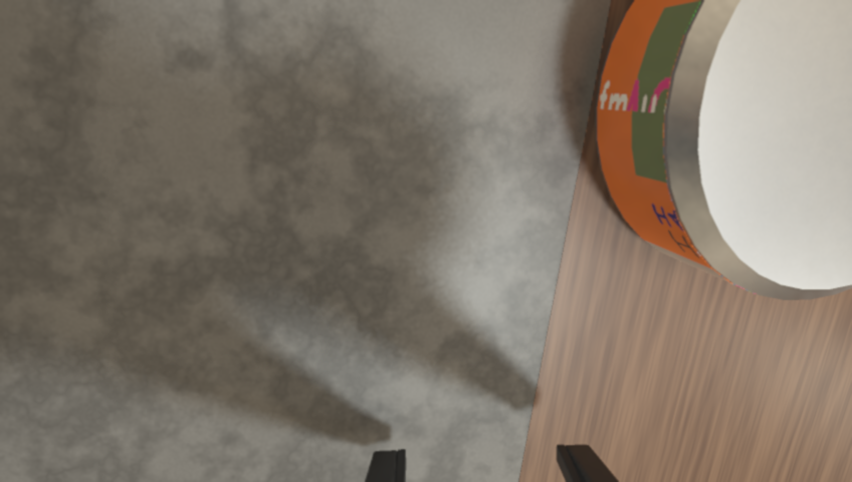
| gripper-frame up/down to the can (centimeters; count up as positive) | 7.8 |
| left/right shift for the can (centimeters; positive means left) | -4.6 |
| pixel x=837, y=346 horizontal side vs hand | right |
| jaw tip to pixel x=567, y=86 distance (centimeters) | 9.3 |
